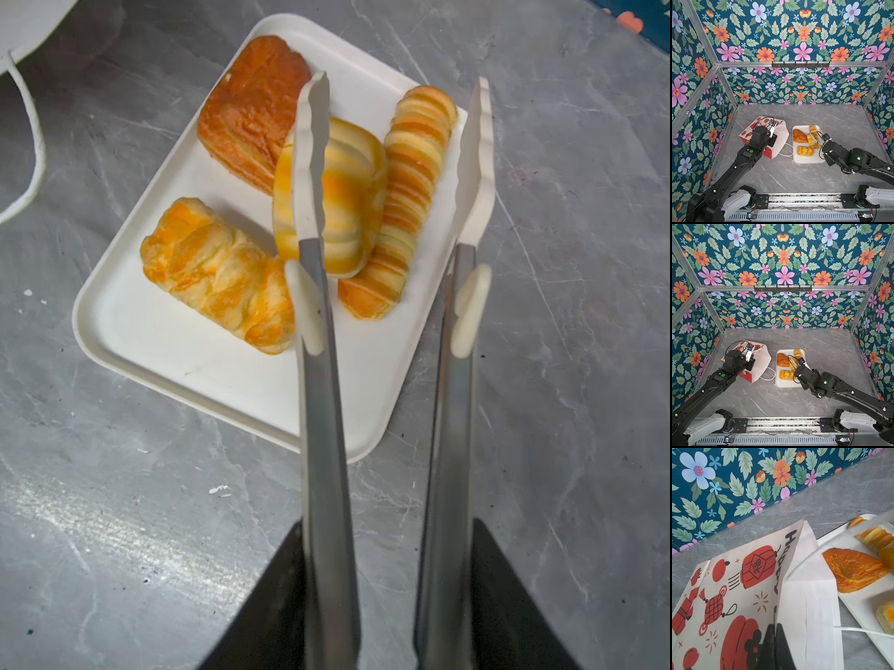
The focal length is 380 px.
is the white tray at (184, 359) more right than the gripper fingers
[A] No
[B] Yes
A
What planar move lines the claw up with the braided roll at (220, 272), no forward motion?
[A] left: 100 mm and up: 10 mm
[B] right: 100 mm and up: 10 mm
A
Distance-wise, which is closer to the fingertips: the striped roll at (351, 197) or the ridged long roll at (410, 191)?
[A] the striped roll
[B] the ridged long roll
A
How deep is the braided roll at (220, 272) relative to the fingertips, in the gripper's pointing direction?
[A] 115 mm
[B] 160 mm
B
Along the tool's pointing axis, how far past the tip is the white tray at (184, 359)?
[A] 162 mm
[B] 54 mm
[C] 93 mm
A
